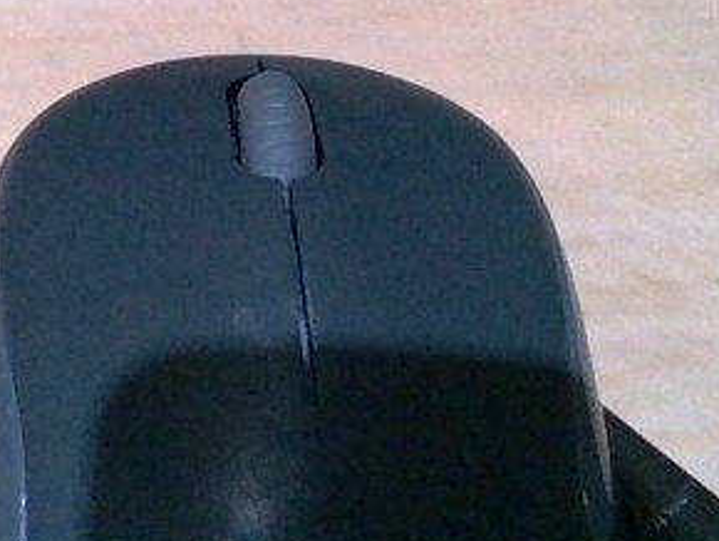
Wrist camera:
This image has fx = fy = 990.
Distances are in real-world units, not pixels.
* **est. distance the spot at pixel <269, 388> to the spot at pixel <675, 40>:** 11 centimetres
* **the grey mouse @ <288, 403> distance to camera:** 8 centimetres
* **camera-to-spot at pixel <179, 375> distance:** 8 centimetres
